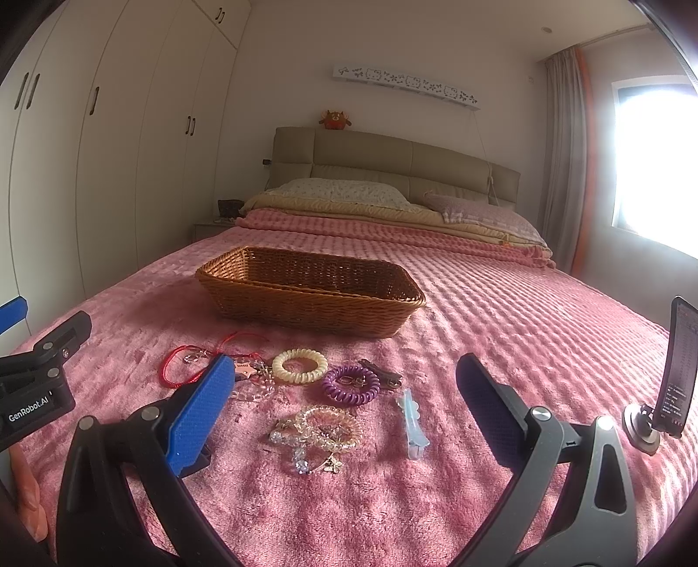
Now find how far pixel (x=438, y=128) is from pixel (x=455, y=272). (in feet) A rough figure will do. Return JSON.
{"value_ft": 5}
Straight-line distance, pixel (x=188, y=241) to pixel (x=147, y=356) in feet? A rough figure will do. Return JSON.
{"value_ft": 6}
Checking: how far is pixel (x=200, y=204) from my camera right now in feet? A rough figure will do. Return JSON.
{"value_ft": 6}
Does pixel (x=438, y=128) appear closer to the camera than pixel (x=192, y=343) in this picture? Return JSON.
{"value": false}
How far from the camera would you say pixel (x=188, y=241) is in feet? A rough figure will do. Return JSON.
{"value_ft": 5}
